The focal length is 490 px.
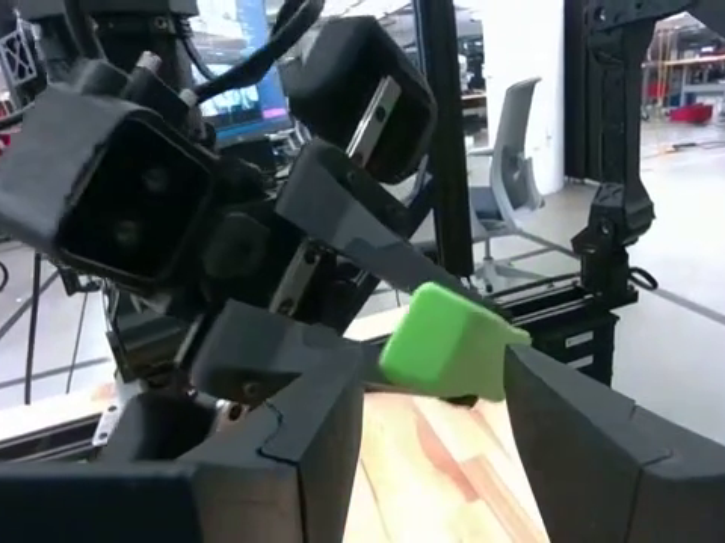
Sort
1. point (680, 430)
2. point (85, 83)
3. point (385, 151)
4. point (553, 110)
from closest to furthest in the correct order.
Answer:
1. point (680, 430)
2. point (85, 83)
3. point (385, 151)
4. point (553, 110)

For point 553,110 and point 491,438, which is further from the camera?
point 553,110

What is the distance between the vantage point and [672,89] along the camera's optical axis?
498.5 cm

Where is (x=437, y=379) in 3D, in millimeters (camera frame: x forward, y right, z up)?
(108, 17, -24)

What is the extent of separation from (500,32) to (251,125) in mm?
3622

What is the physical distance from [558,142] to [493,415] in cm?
445.7

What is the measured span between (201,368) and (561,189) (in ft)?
16.42

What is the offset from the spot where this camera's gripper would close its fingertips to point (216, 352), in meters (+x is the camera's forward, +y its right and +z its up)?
(0.036, -0.059, -0.004)

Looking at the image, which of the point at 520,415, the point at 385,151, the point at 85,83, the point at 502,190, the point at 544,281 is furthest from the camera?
the point at 502,190

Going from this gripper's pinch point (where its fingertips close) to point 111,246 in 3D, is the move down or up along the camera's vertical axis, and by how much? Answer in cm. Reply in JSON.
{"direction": "up", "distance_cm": 2.7}

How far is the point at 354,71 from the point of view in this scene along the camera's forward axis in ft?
0.56

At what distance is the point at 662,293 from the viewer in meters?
2.43

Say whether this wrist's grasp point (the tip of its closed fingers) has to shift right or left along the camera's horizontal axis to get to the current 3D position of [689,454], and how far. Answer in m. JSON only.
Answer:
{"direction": "right", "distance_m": 0.024}

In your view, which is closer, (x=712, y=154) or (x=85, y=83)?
(x=85, y=83)

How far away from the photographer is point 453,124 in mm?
533

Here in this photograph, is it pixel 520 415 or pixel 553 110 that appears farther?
pixel 553 110

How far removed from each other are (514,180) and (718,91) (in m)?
4.31

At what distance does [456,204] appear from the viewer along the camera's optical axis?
1.841 feet

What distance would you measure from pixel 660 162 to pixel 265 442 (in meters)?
5.84

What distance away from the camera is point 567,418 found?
0.07 m

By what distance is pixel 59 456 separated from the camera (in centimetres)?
53.5

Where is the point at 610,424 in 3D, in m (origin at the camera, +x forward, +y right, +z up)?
(0.066, 0.035, -0.021)

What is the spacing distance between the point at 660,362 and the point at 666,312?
0.45 m

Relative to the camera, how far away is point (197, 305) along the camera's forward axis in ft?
0.55

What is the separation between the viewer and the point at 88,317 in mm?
3295

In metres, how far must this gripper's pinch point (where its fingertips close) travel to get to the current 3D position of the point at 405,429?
0.43

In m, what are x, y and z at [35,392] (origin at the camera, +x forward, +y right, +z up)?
(2.448, -1.590, -0.593)
